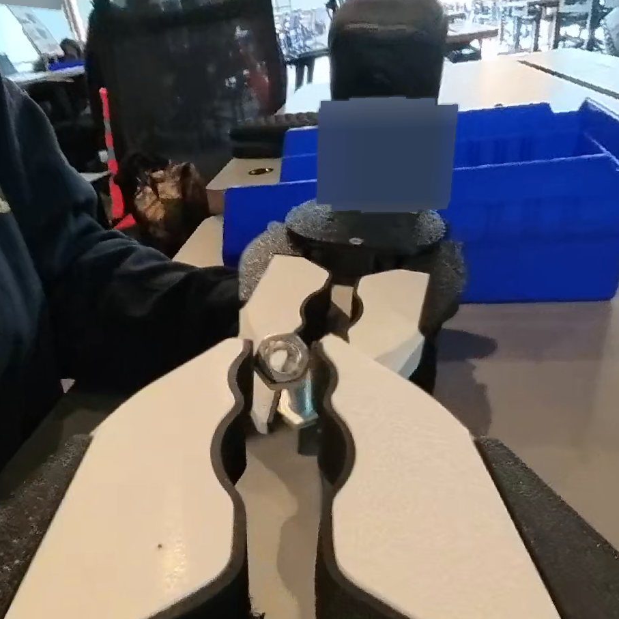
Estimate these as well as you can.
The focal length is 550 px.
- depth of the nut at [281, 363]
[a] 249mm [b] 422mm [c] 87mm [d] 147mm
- d
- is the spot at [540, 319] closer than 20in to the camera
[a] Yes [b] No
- a
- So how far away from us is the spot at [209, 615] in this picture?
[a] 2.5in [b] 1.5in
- a
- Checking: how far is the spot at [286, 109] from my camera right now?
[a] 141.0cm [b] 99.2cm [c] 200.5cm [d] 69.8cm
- a
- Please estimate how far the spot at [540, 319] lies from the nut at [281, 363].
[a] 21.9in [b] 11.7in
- b
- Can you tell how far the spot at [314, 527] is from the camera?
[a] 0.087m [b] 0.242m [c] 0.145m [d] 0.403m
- b
